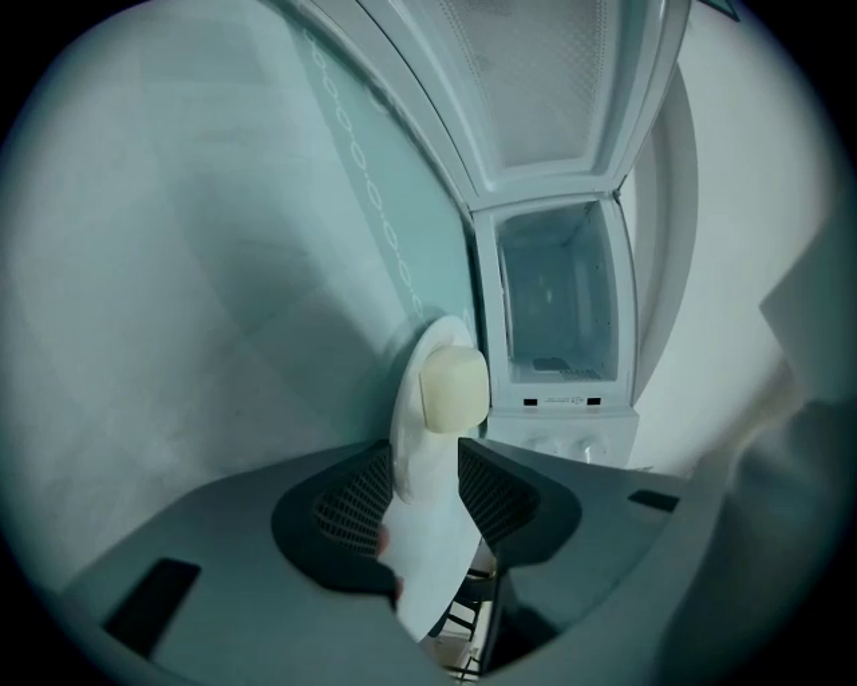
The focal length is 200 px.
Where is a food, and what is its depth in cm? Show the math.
Location: (453, 390)
Opposite edges: (453, 346), (453, 433)
Size in pixels = 433 - 346 = 87 px
Actual size ≈ 6.5 cm
Depth = focal length * actual size / size in pixels = 200 * 6.5 / 87 = 14.9 cm
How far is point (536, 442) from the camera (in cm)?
27.4
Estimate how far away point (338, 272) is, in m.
0.09
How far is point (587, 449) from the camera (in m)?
0.24
